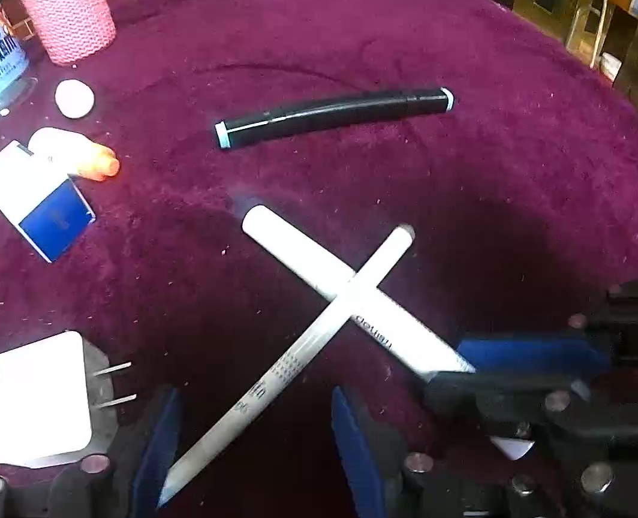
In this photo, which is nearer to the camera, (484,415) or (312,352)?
(484,415)

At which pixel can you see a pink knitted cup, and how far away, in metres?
[64, 6], 0.222 metres

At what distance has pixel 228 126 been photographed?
0.182m

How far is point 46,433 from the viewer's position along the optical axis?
0.089 m

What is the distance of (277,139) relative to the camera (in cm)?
19.5

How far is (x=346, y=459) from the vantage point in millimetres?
95

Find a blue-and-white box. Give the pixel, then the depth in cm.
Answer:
(46, 204), 13.4 cm

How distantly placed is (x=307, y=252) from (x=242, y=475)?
87mm

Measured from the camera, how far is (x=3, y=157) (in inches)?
5.85

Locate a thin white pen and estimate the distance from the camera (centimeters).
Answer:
[304, 348], 12.0 centimeters

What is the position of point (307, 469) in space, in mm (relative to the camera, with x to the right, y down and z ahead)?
(-2, 71, 111)

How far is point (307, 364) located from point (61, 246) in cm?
13.3

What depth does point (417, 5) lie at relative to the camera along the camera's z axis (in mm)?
341

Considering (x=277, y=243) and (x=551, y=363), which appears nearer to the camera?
(x=551, y=363)

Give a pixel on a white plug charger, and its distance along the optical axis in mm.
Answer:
[40,395], 95 mm

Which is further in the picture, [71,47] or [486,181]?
[71,47]

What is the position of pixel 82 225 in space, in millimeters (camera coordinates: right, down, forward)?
(-118, -20, 159)

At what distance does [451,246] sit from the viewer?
16.2 centimetres

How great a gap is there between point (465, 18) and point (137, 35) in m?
0.353

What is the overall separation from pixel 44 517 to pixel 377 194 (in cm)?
17.6

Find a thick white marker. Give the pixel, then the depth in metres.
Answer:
[334,282], 0.139 metres

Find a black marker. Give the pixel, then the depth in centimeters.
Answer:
(334, 117), 19.6 centimeters

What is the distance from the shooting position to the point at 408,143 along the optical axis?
7.81 inches
